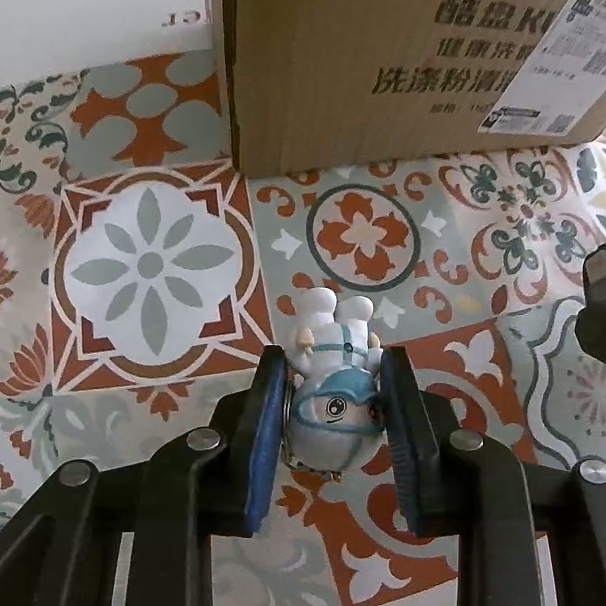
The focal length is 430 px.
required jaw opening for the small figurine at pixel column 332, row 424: 2.1 cm
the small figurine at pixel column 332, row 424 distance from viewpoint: 9.9 cm
